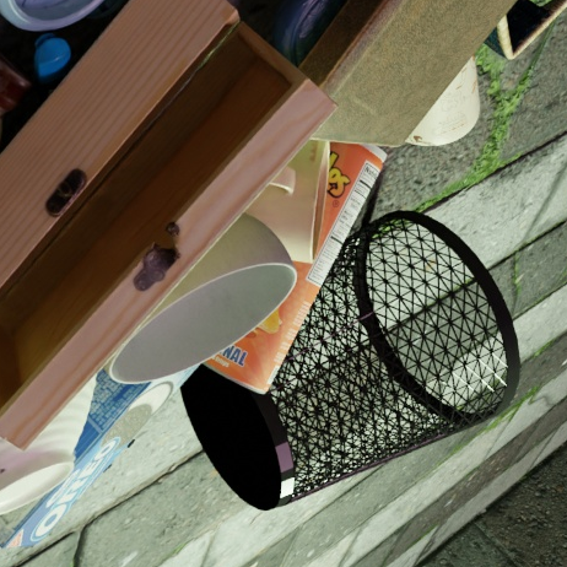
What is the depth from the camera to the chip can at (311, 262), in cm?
88.8
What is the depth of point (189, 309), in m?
0.670
